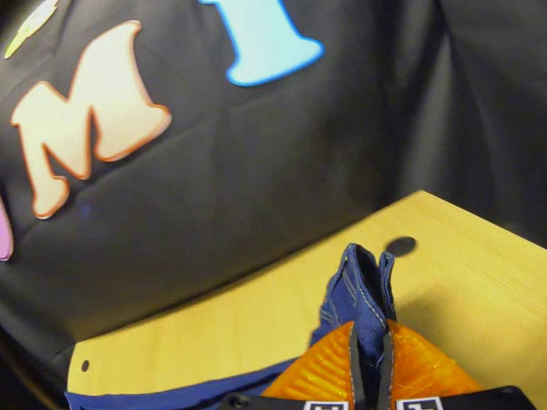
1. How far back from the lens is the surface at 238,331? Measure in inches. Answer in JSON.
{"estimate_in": 15.8}
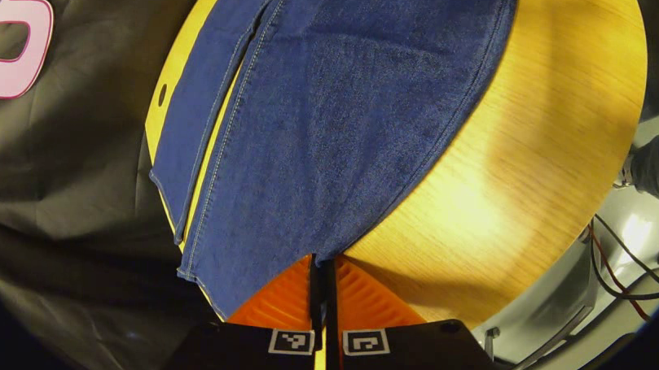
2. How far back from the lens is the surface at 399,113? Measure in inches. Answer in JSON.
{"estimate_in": 4.8}
